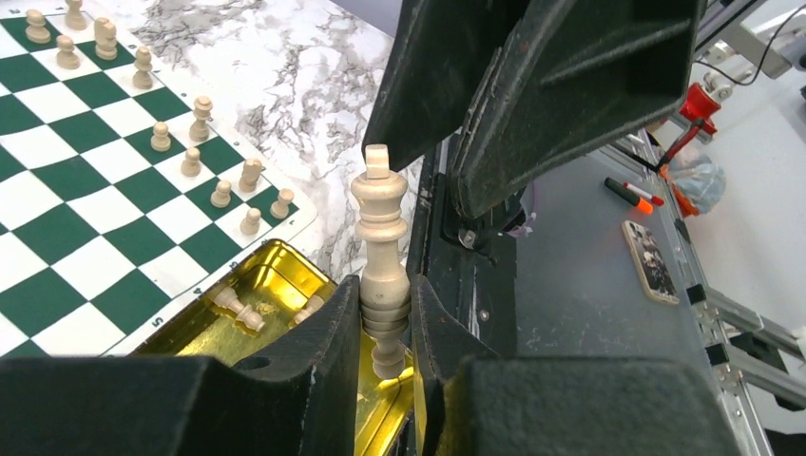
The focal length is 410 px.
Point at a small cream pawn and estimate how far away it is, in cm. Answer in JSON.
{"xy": [220, 199], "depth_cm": 37.1}
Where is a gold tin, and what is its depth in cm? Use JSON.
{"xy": [276, 279], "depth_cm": 36.0}
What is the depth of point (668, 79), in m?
0.12
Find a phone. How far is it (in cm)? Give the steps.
Pixel: (650, 265)
Endpoints: (633, 222), (666, 303)
Span in pixels = √((666 - 633)² + (303 - 222)²) = 87 px
Real span ≈ 15.2 cm
Distance = focal length · real span / span in pixels = 410 · 15.2 / 87 = 71.6 cm
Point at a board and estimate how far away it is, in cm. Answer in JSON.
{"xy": [119, 241], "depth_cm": 31.8}
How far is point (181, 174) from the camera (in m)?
0.37
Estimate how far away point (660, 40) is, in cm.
11.3
